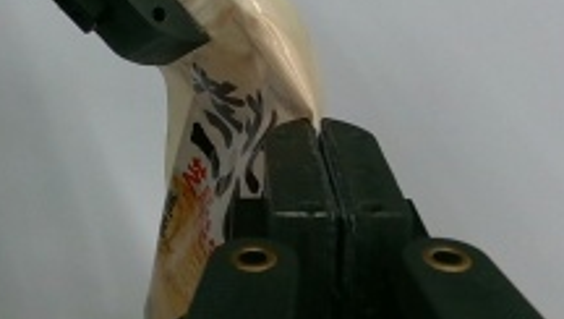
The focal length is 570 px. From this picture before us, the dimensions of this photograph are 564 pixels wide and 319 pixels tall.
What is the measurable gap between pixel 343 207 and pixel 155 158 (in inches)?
8.86

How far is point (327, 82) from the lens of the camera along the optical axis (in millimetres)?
331

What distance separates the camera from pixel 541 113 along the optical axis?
0.339 metres

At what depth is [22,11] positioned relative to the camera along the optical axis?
331 millimetres

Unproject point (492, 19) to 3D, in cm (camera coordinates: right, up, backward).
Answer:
(14.1, 9.4, -38.1)

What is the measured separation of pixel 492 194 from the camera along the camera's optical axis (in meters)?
0.301

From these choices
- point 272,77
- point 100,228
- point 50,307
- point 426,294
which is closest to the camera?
point 426,294

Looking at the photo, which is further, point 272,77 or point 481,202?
point 481,202

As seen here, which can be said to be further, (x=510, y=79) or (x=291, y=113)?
(x=510, y=79)

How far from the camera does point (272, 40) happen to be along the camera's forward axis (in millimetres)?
95

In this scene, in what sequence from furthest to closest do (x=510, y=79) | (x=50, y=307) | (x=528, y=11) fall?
(x=528, y=11)
(x=510, y=79)
(x=50, y=307)

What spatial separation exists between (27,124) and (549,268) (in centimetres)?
27.1

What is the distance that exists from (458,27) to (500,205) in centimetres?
13.3

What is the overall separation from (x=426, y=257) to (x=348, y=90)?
268 millimetres

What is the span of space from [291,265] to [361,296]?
1.4 cm

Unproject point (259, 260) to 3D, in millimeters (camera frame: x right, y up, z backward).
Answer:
(-3, -12, -68)

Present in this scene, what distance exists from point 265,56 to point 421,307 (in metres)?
0.051

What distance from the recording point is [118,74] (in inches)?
12.36

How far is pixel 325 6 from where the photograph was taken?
1.209ft

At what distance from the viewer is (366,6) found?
374 millimetres

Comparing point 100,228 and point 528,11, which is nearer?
point 100,228

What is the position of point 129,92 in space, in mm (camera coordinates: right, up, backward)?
(-84, 37, -308)

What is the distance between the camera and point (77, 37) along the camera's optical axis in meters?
0.325
